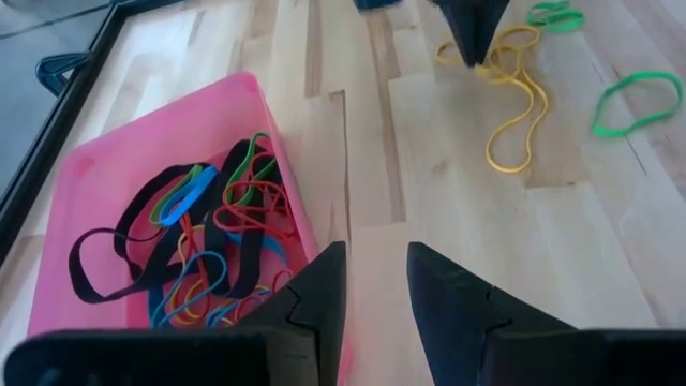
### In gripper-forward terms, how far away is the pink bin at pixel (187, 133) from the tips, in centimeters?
23.3 cm more.

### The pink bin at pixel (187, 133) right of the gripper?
no

